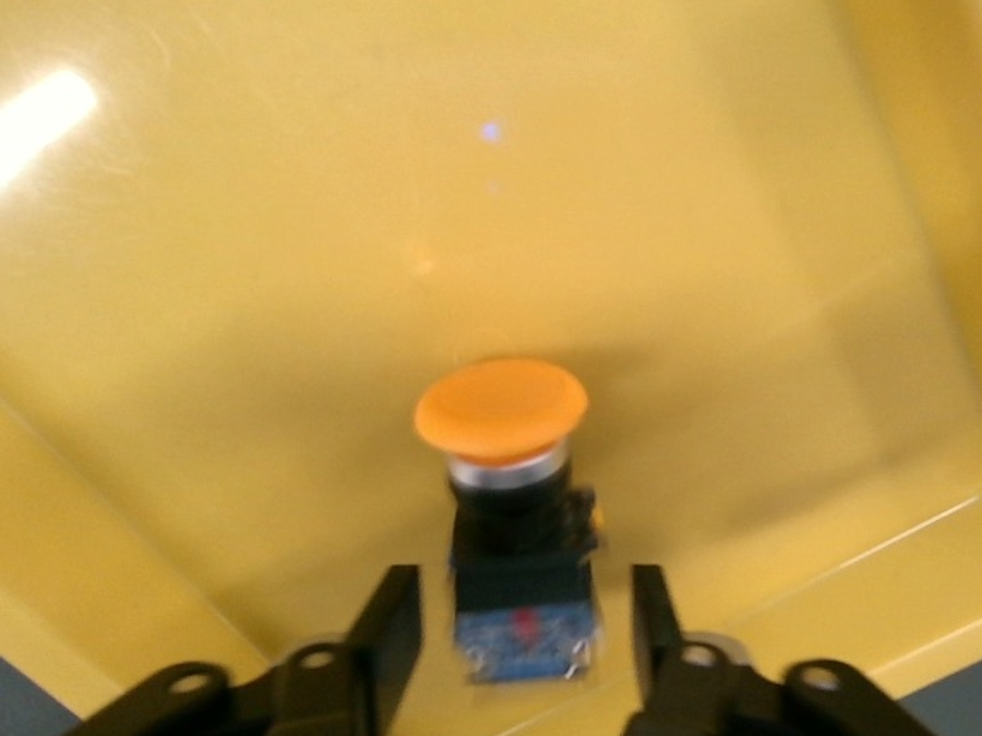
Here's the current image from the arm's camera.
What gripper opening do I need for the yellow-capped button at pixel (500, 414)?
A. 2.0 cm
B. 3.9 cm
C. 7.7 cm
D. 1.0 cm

B.

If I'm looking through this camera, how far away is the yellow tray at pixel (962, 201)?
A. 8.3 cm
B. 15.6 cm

B.

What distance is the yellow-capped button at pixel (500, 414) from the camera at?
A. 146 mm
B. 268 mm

A.

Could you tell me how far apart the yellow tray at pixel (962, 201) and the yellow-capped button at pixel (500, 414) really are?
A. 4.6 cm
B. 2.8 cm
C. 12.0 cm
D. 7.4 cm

C.

